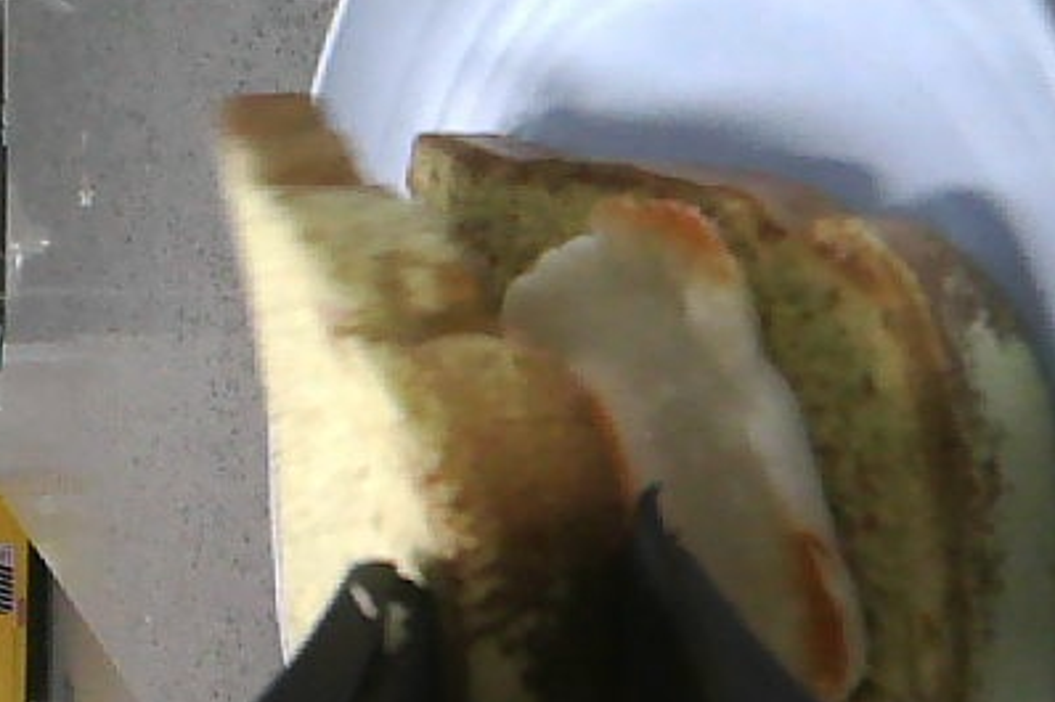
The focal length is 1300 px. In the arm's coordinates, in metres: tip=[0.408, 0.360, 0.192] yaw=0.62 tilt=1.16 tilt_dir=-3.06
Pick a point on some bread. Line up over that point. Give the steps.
Bread: at (910, 366)
Where the gripper would land: (857, 624)
Offset right in the picture ≈ 0.006 m
Offset up in the picture ≈ 0.026 m
Picture right, in the arm's axes = (cos(yaw), sin(yaw)) = (cos(0.62), sin(0.62)) = (0.814, 0.581)
Picture up, in the arm's axes = (-sin(yaw), cos(yaw)) = (-0.581, 0.814)
Move = offset right × picture right + offset up × picture up = 0.006 × (0.814, 0.581) + 0.026 × (-0.581, 0.814) = (-0.010, 0.025) m
Target = tip + move = (0.408, 0.360) + (-0.010, 0.025) = (0.398, 0.385) m
Length of the move = √((-0.010)² + 0.025²) = 0.027 m
Lined up before moving (within 0.02 m)? 0.027 ≥ 0.02, so no
